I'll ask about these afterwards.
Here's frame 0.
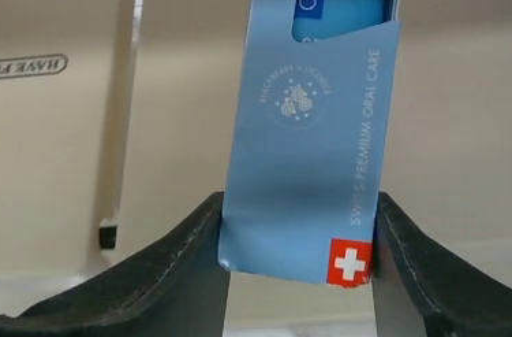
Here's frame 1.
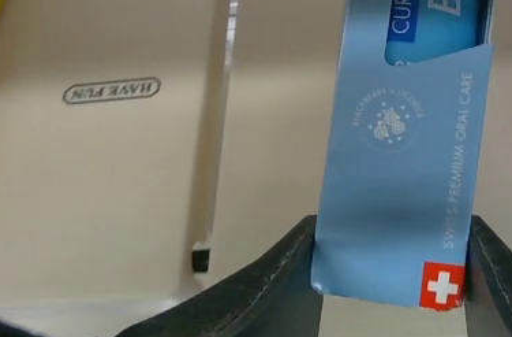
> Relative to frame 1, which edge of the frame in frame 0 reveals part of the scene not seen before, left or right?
Right
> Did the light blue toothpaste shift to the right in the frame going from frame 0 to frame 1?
Yes
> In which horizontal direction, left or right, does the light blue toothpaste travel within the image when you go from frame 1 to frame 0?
Left
